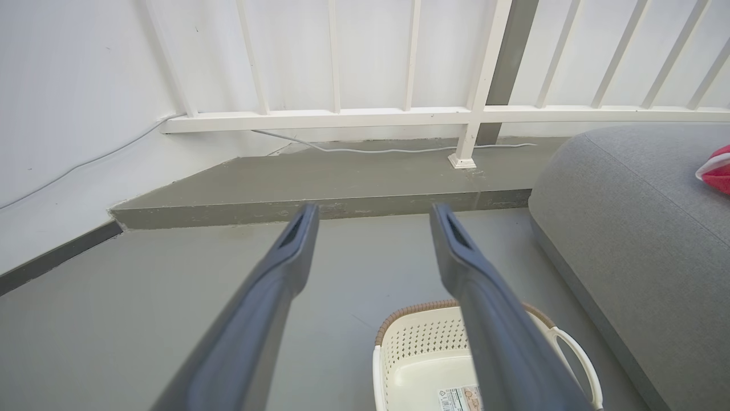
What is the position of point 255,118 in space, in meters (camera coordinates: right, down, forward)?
(-0.286, -0.203, 0.724)

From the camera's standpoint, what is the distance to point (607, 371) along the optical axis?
491mm

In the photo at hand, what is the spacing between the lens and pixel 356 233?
75.7 centimetres

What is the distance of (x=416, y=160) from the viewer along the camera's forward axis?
0.91 meters

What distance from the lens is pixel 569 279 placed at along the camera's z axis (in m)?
0.56

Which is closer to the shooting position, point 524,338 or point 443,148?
point 524,338

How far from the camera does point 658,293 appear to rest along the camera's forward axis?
0.38 m

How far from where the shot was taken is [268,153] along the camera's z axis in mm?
953

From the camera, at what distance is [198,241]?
725 millimetres

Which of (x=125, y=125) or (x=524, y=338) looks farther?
(x=125, y=125)

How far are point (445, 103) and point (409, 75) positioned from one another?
0.36m

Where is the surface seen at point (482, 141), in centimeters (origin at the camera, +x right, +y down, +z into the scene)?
(44.7, -20.5, 104.5)

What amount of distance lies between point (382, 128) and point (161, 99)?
678 millimetres

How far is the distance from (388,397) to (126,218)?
0.78 metres

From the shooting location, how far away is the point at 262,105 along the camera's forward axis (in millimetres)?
716

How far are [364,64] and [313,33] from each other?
181 mm
